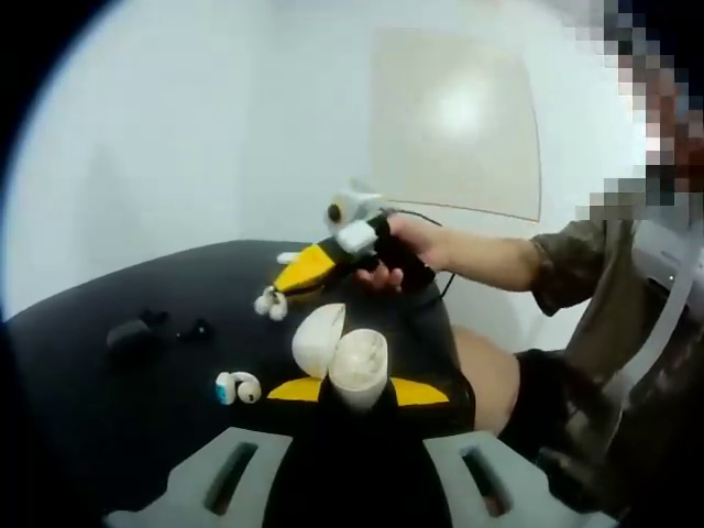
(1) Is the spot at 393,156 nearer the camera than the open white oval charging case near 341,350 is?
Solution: no
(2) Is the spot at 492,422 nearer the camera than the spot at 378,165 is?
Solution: yes
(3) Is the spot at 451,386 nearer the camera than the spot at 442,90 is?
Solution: yes
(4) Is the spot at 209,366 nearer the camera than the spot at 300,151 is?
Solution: yes
